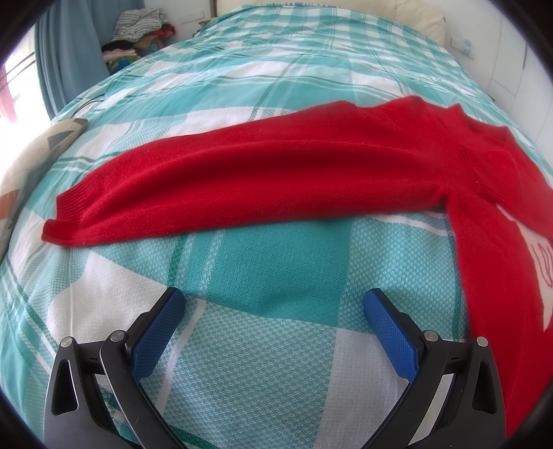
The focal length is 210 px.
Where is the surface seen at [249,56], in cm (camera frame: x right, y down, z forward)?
(-5.0, -34.7, 32.2)

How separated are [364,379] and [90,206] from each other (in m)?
0.217

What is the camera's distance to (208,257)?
0.102 m

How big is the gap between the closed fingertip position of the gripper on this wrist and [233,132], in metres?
0.112

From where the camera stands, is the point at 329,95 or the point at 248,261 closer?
the point at 248,261

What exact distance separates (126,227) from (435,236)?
0.645 feet

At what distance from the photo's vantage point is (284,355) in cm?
7.5

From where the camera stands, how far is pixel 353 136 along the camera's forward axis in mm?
144

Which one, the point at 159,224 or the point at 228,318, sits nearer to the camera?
the point at 228,318

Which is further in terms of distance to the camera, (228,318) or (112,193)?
(112,193)

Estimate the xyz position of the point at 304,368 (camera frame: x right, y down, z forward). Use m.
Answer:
(0.012, 0.056, 0.072)

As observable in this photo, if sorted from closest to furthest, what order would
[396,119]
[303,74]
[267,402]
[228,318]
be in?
[267,402] < [228,318] < [396,119] < [303,74]

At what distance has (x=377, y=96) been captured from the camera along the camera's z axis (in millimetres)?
193

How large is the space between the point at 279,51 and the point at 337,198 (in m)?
0.429

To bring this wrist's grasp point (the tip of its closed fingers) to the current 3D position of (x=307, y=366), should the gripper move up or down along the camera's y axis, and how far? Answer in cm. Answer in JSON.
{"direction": "down", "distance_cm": 2.0}

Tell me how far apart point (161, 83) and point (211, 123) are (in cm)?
25.2

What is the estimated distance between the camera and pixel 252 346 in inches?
3.06

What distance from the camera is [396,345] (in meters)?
0.062

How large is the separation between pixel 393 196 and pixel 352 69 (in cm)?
27.5

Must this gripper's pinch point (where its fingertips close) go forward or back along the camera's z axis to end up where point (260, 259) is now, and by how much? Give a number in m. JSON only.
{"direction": "back", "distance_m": 0.030}

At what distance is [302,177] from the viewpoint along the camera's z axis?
12.4cm

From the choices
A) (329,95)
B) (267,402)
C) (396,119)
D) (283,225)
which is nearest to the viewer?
(267,402)

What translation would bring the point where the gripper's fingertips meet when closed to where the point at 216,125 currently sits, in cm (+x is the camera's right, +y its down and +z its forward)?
(-5.1, -12.8, 4.0)

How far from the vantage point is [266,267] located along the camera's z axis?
3.85 inches

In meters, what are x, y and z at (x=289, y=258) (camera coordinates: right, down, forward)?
(0.007, 0.014, 0.100)

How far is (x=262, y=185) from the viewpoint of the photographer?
0.397 feet

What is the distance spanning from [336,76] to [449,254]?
25.7 centimetres
